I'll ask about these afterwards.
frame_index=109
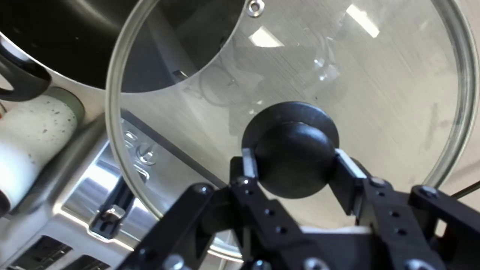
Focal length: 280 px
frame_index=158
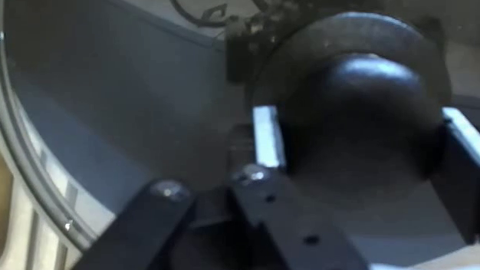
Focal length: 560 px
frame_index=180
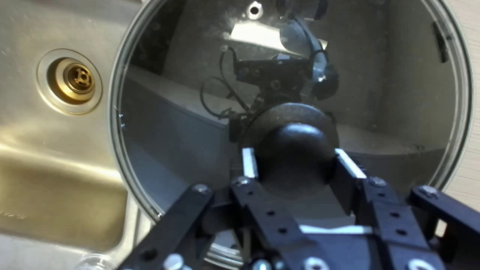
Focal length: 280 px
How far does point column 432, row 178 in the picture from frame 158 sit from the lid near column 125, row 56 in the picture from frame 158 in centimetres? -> 11.2
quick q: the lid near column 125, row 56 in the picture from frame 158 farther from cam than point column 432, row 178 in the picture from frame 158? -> Yes
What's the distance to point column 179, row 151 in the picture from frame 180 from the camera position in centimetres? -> 20.9
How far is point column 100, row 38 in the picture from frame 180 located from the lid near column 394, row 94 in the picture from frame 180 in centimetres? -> 48.5
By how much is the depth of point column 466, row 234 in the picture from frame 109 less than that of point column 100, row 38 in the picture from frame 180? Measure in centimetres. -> 39.0
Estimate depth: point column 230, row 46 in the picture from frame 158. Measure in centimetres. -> 19.8
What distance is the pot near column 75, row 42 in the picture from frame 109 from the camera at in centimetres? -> 31.0
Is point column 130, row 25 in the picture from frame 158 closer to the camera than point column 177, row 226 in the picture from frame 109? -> No
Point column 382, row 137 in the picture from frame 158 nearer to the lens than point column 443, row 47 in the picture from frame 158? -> Yes
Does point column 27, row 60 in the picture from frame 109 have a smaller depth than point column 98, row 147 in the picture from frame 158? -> No
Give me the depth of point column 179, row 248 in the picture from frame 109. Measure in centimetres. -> 8.6
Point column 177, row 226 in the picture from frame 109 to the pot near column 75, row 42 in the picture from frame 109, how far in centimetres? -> 30.3
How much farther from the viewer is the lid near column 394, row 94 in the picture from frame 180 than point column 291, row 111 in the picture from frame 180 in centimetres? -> 4.0
